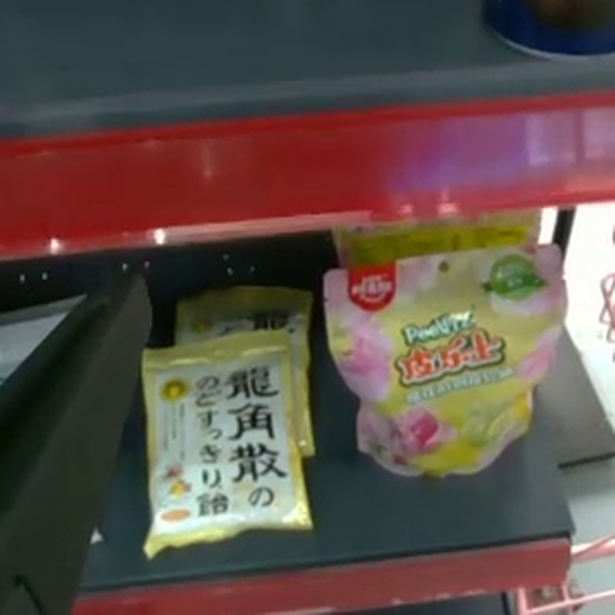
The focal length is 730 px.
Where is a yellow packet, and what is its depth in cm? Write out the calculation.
Location: (226, 468)
Endpoints: (147, 450), (292, 433)
Apparent span = sqrt((292 - 147)^2 + (450 - 433)^2) = 146 px
Real span: about 12.2 cm
Distance = focal length * real span / apparent span = 730 * 12.2 / 146 = 61.0 cm
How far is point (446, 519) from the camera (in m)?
0.60
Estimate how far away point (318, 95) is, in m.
0.25
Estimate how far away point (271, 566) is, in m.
0.57
